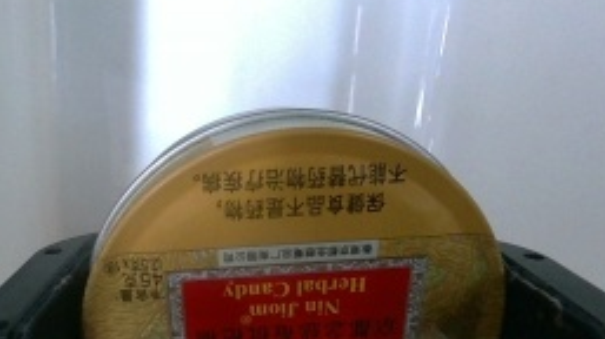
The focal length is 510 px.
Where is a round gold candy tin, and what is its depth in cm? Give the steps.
Position in the image: (293, 300)
Edge pixels: (85, 302), (500, 302)
Size in pixels = 500 - 85 = 415 px
Real size: about 6.6 cm
Distance = focal length * real size / size in pixels = 510 * 6.6 / 415 = 8.1 cm
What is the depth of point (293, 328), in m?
0.080
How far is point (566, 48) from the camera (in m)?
0.211
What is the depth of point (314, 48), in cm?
19.9
